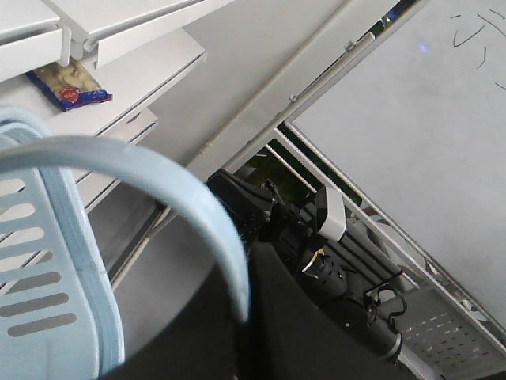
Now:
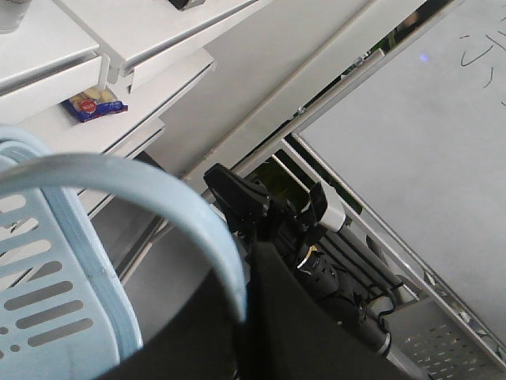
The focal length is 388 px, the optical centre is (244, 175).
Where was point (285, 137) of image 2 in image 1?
[277, 126]
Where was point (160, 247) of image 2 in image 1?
[158, 242]
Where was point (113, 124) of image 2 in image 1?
[98, 113]
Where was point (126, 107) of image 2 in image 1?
[110, 96]
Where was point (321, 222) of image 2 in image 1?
moved
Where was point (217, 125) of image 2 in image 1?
[212, 118]
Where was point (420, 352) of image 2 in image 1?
[421, 342]
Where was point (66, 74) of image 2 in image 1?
[21, 45]
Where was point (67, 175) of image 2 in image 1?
moved
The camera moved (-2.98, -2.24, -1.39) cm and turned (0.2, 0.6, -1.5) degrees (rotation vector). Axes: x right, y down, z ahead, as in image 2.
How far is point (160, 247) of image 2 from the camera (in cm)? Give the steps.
In image 1: (158, 242)
Lens distortion: small
Without the rotation = (158, 242) rotated by (-0.2, -0.6, 1.5) degrees = (152, 241)
Shift in x = 152 - 160 = -8 px, too small to triangulate
Estimated depth ~ 156.4 cm
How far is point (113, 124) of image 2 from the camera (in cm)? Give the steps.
In image 1: (98, 113)
Lens distortion: small
Without the rotation = (98, 113) rotated by (-0.2, -0.6, 1.5) degrees = (95, 110)
Shift in x = 95 - 113 = -18 px
Pixels from centre = 95 - 244 = -149 px
Depth = (focal length * move right - pixels from centre * move ahead) / shift = (388 * (-2.98) - (-149) * (-1.39)) / (-18) = (-1156.24 - 207.11) / (-18) = -1363.35 / (-18) = 75.7 cm
